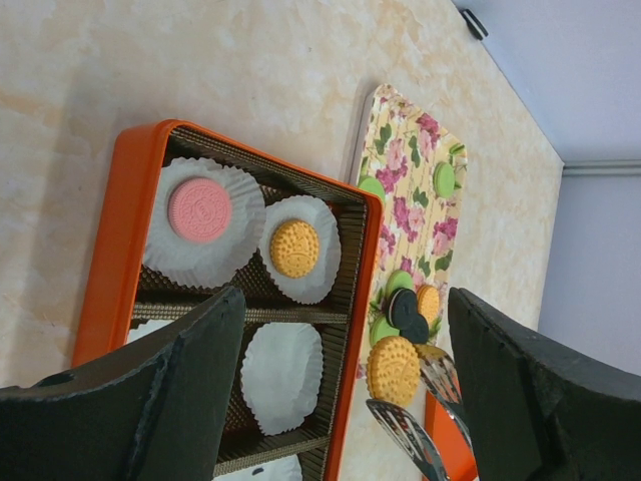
If you slide a sheet of paper down over the printed photo from its top edge, which of the paper liner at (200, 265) or the orange cookie at (392, 361) gets hidden first?
The paper liner.
Where, right or left, would the pink cookie at (200, 202) be in a left-right mirrored copy of the picture?
Right.
Would a coin placed midway between the pink cookie at (200, 202) and the orange cookie at (392, 361) be on the left of the orange cookie at (392, 361) in the photo?
Yes.
If the orange cookie at (392, 361) were turned to face toward the paper liner, which way would it face in the image, right or left?
Left.
If you subtract the horizontal image position of the green cookie at (445, 174) from that of the paper liner, measured from the left edge, is the result positive?
No.
In a top-bottom mirrored copy of this photo, which side shows the green cookie at (445, 174), right or left?
Right.
